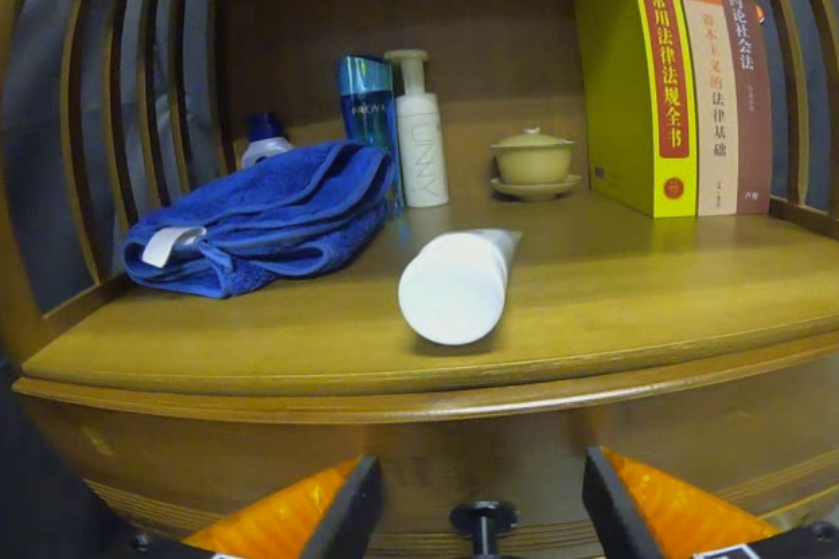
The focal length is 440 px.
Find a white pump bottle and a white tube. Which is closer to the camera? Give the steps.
White pump bottle: at (418, 104), depth ≈ 37.9 cm
White tube: at (453, 276), depth ≈ 14.8 cm
Comparison: 14.8 < 37.9
Closer to the camera: white tube
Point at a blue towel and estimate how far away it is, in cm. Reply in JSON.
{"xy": [274, 222], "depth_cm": 22.6}
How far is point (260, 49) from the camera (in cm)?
37.2
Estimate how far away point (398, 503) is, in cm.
14.9
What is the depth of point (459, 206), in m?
0.410
